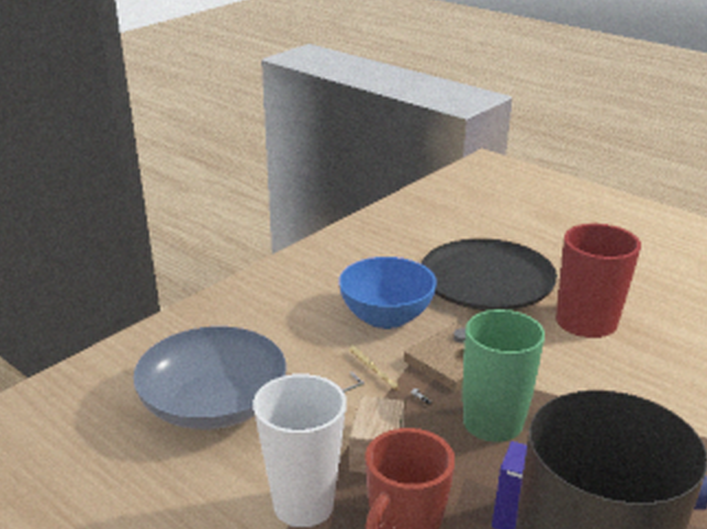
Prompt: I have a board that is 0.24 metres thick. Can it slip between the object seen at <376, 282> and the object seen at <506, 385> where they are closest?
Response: no

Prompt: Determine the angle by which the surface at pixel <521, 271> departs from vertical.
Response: 89°

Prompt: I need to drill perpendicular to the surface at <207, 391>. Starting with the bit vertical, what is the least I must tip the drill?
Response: 0°

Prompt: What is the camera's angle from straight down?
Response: 60°

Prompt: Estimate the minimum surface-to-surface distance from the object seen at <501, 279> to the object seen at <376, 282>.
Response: 0.02 metres

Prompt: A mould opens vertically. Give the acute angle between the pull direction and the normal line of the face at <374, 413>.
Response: 0°

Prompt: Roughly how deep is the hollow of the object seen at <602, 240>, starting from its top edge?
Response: 0.10 metres

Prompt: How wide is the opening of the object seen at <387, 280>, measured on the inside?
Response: 0.10 metres

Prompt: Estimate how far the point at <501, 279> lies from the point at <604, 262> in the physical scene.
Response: 0.17 metres

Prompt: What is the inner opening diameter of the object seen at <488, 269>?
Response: 0.16 metres

